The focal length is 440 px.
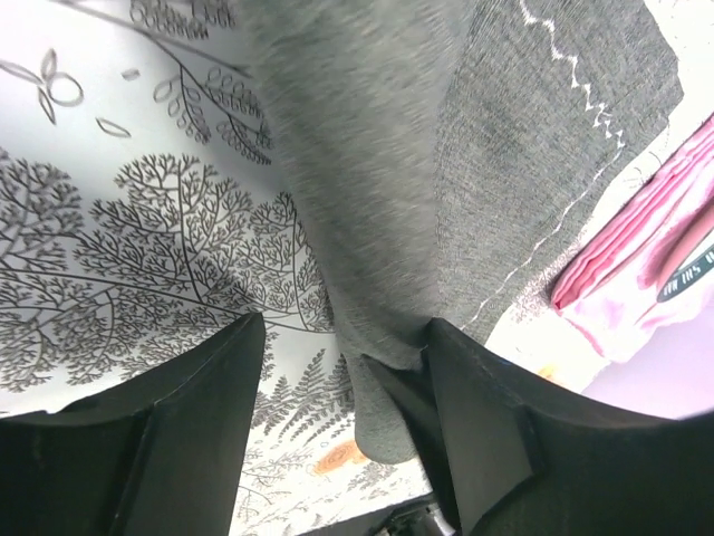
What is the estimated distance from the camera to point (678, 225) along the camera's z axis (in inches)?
14.69

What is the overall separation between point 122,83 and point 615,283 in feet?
1.335

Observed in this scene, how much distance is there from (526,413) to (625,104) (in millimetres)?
178

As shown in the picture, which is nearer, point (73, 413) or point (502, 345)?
point (73, 413)

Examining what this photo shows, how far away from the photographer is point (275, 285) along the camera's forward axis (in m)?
0.149

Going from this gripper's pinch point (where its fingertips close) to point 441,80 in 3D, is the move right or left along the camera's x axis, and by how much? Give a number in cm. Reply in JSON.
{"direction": "right", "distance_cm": 2.4}

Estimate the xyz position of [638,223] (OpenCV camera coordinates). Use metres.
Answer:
(0.193, -0.032, 0.287)

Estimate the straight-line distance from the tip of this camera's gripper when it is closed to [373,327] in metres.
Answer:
0.010

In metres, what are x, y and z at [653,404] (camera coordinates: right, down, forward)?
(0.529, 0.230, 0.750)

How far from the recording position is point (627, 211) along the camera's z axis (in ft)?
0.929

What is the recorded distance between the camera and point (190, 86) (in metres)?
0.093

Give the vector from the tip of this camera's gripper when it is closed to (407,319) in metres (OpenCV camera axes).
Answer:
(0.022, -0.002, -0.001)

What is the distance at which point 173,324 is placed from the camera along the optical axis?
0.136m

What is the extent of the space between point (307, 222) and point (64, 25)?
68mm

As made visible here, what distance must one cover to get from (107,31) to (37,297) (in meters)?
0.065

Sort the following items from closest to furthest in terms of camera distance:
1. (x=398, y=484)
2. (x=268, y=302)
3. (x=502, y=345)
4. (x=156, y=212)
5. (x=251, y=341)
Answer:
1. (x=156, y=212)
2. (x=251, y=341)
3. (x=268, y=302)
4. (x=502, y=345)
5. (x=398, y=484)

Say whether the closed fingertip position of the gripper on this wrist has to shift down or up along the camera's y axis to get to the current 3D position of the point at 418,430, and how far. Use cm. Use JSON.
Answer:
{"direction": "down", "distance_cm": 4.3}

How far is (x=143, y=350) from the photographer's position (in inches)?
5.36

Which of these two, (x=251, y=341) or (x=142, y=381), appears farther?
(x=251, y=341)

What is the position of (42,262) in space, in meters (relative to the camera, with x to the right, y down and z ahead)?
(-0.071, -0.002, 0.101)

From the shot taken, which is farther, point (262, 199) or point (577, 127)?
point (577, 127)

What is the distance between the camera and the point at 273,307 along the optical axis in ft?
0.514

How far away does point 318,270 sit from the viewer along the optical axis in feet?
0.517

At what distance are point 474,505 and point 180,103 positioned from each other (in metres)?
0.108

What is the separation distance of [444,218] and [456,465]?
9.0 cm

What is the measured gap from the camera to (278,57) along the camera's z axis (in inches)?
3.47

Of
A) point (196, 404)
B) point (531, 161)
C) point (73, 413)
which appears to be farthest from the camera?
point (531, 161)
